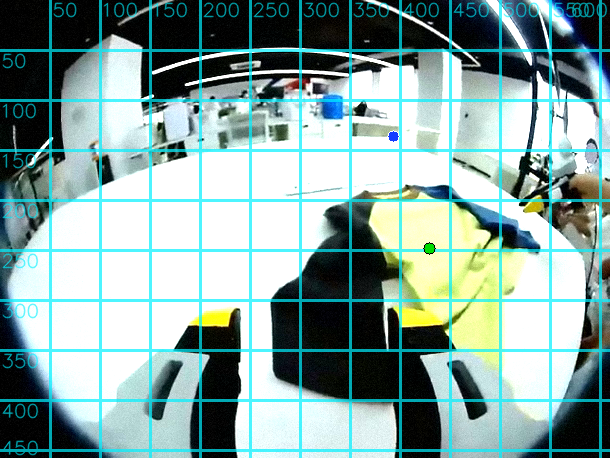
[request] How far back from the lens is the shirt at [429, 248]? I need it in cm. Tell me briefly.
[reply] Estimated at 24.5 cm.
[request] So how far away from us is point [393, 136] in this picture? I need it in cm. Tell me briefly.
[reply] About 267.4 cm from the camera.
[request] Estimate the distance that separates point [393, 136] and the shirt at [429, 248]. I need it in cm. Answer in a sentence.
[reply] It's about 297.1 cm.
